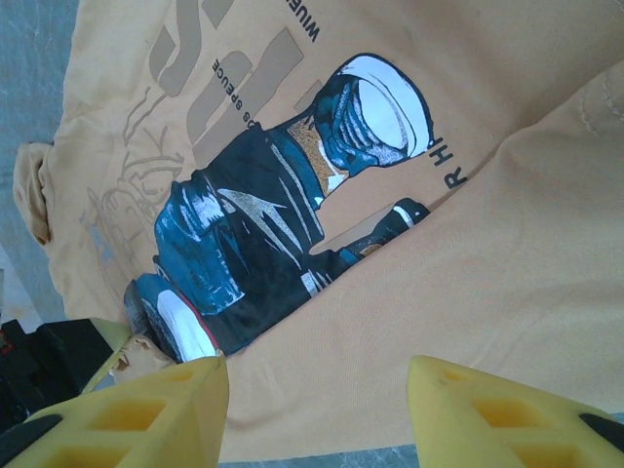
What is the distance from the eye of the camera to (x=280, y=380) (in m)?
0.26

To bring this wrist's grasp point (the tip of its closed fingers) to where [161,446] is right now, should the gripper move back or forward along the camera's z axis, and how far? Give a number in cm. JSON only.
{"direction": "back", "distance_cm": 3.7}

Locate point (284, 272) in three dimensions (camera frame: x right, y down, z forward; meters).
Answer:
(-0.019, 0.024, 0.224)

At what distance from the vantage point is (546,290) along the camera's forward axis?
0.459 ft

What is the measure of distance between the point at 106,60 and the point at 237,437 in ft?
1.05

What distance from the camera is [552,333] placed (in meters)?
0.14

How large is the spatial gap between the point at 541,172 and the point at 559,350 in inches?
2.73

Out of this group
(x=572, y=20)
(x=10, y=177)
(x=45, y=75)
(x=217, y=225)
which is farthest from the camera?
(x=10, y=177)

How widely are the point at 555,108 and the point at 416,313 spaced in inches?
3.96

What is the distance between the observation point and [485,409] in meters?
0.07

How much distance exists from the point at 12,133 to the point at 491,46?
0.54 m

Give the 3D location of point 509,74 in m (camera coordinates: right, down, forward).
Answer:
(0.064, -0.052, 0.126)

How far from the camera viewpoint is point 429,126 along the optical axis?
147 millimetres

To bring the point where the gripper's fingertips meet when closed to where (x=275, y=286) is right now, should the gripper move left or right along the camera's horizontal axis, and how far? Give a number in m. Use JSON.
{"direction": "left", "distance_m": 0.025}

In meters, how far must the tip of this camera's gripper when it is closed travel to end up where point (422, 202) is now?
0.09

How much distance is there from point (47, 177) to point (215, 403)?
17.17 inches

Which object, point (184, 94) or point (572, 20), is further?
point (184, 94)

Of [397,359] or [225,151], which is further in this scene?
[225,151]

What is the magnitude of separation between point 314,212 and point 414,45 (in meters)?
0.09

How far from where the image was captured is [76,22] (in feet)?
0.93

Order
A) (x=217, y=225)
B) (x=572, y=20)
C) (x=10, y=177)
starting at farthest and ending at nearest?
(x=10, y=177)
(x=217, y=225)
(x=572, y=20)

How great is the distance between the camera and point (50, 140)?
386 millimetres

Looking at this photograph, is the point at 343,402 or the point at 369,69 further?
the point at 343,402

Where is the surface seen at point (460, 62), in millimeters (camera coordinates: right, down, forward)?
(51, -59, 133)

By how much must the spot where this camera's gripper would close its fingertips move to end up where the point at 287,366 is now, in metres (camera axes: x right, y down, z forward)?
(-0.020, 0.055, 0.160)

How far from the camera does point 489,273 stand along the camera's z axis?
0.15 m

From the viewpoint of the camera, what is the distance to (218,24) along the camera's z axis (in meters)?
0.20
